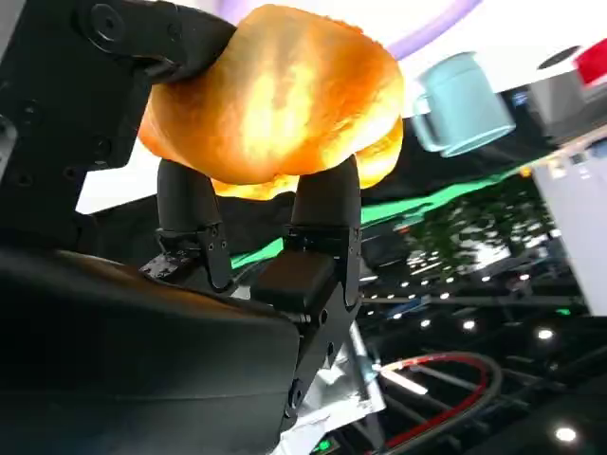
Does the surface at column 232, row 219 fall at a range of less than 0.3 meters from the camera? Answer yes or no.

no

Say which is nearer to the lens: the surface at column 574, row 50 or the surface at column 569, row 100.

the surface at column 574, row 50

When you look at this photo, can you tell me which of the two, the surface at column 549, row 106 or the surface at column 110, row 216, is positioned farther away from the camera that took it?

the surface at column 549, row 106

